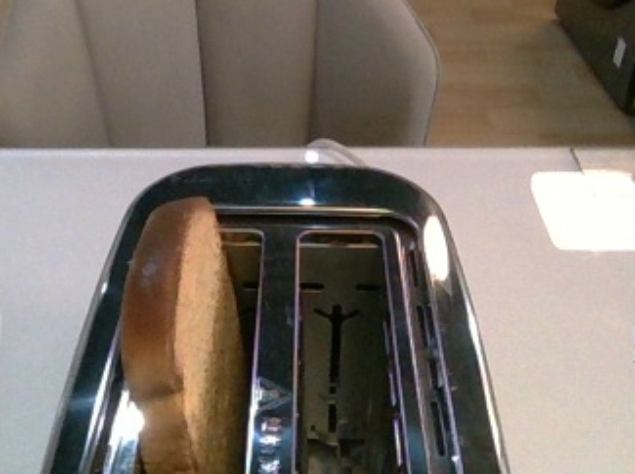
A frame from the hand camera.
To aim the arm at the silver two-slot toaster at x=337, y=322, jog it 31 millimeters to the right and 188 millimeters down.
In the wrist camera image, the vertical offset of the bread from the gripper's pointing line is 114 millimeters down.
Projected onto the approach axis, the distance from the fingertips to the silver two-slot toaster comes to 196 millimeters.
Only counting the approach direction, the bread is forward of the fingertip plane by 98 millimeters.
